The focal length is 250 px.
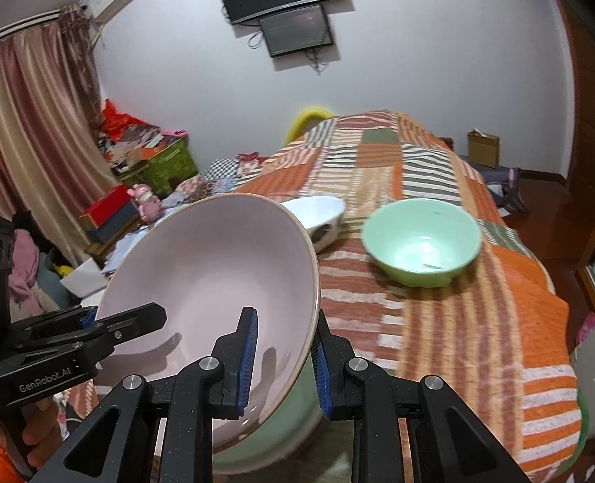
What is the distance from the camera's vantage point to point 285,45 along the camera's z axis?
3.808ft

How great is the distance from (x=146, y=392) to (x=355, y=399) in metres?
0.07

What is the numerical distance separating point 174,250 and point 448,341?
24.7 cm

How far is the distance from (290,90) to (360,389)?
169.4 cm

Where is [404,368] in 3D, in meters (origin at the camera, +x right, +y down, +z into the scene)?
(0.092, 0.105, 0.181)

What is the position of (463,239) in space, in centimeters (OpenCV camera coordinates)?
(20.0, -0.6, 25.8)

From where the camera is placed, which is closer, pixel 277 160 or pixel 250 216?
pixel 250 216

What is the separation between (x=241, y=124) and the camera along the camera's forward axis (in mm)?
1630

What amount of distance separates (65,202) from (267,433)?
1893 mm

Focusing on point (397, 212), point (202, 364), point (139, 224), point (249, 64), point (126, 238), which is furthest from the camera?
point (249, 64)

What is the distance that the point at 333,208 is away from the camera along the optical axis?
0.37 metres

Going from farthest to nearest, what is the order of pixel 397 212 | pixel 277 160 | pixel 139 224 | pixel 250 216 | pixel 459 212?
pixel 139 224 > pixel 277 160 > pixel 397 212 > pixel 459 212 > pixel 250 216

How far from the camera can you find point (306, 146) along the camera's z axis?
69.3 centimetres

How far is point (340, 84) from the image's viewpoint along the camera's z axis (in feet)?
4.38

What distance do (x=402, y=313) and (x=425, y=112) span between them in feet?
5.22

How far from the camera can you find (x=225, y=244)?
17.0cm

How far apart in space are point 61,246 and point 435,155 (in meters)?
1.94

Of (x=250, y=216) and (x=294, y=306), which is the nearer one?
(x=294, y=306)

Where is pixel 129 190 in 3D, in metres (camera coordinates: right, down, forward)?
(-0.820, -0.266, 1.034)

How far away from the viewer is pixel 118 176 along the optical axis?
1.47m

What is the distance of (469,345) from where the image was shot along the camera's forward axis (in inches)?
6.95

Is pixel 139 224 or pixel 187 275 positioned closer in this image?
pixel 187 275

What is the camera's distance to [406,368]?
0.592 ft
